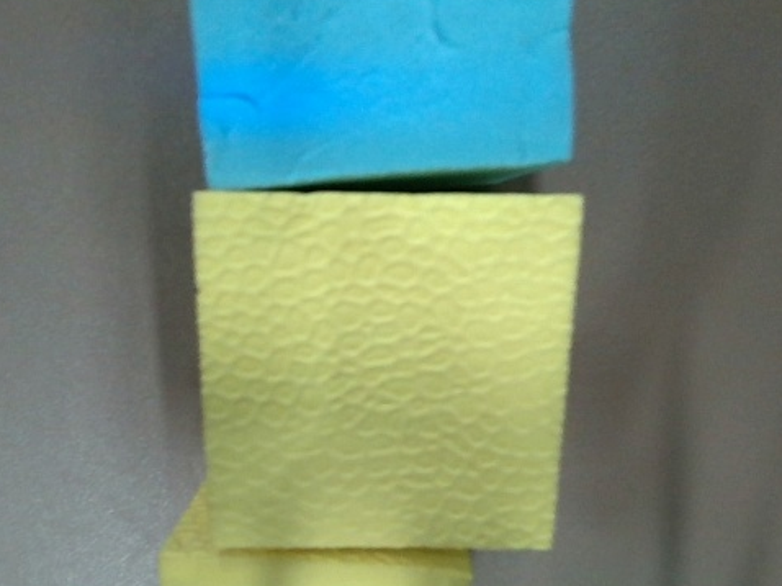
Prompt: Picture-wise, does getting the yellow block near (386,331) to the light blue block near (336,77) require moving it down or up?
Response: up

Prompt: Does the yellow block near (386,331) have a width above 0.96 inches? (Y/N)
Response: Y

